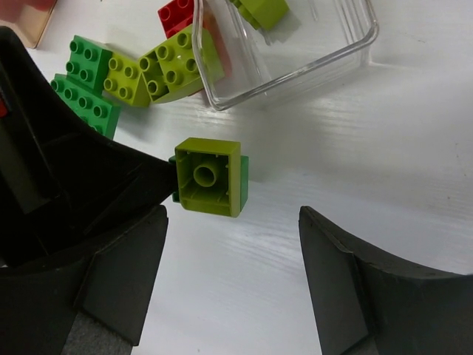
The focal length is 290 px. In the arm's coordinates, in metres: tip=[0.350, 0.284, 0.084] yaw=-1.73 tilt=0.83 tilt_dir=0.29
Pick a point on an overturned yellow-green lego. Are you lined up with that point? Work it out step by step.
Overturned yellow-green lego: at (208, 177)
Spot straight below the gripper: (274, 190)
Offset right in the image ≈ -0.020 m
Offset up in the image ≈ 0.015 m
Image right, in the arm's axes = (cos(yaw), sin(yaw)) = (cos(-1.73), sin(-1.73)) = (-0.159, -0.987)
Image up, in the arm's axes = (-sin(yaw), cos(yaw)) = (0.987, -0.159)
Move = offset right · image right + offset up · image up = -0.020 · (-0.159, -0.987) + 0.015 · (0.987, -0.159) = (0.018, 0.017) m
Goal = tip + move = (0.350, 0.284) + (0.018, 0.017) = (0.368, 0.301) m
Distance to move = √(0.018² + 0.017²) = 0.025 m
Lined up (within 0.02 m)? 0.025 ≥ 0.02, so no
